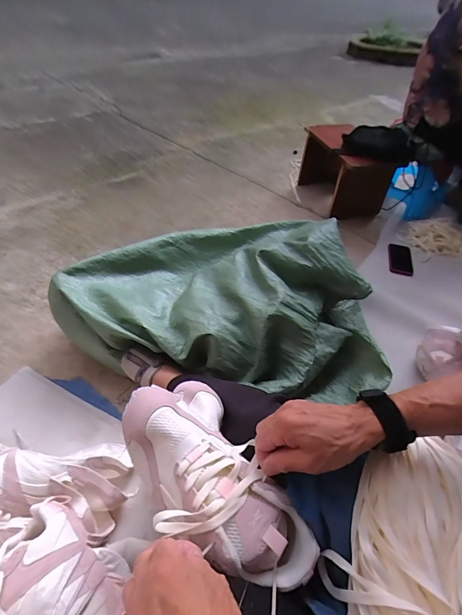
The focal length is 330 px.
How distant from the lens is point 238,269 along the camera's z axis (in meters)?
0.87

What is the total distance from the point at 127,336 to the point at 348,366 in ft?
1.93

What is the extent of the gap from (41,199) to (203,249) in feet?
3.53

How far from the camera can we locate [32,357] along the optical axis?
0.92 metres

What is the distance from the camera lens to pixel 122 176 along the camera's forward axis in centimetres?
190.3

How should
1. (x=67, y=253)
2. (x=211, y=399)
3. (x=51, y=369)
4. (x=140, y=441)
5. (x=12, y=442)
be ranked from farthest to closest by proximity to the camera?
1. (x=67, y=253)
2. (x=51, y=369)
3. (x=12, y=442)
4. (x=211, y=399)
5. (x=140, y=441)

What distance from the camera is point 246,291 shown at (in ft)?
2.64

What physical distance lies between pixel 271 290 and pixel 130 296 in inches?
13.79

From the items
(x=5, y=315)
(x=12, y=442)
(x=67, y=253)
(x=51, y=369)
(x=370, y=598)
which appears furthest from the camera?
(x=67, y=253)

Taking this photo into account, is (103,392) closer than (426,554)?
No

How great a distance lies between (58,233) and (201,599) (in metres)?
1.45

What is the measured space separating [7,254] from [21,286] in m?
0.22

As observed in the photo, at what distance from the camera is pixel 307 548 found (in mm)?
336

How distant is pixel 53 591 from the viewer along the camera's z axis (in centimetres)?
41.0

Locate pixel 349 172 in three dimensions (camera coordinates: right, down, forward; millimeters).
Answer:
(460, -524, 1282)

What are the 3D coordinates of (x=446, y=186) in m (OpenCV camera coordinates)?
(0.985, -0.556, 1.509)

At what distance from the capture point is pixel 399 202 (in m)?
1.52

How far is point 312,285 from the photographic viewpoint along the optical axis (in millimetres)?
888

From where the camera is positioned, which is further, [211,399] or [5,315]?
[5,315]

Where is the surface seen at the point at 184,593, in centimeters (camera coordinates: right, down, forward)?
(-3.0, 18.6, 21.4)

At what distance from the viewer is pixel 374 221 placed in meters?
1.50

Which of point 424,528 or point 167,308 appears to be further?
point 167,308

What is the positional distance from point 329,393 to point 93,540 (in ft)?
1.93
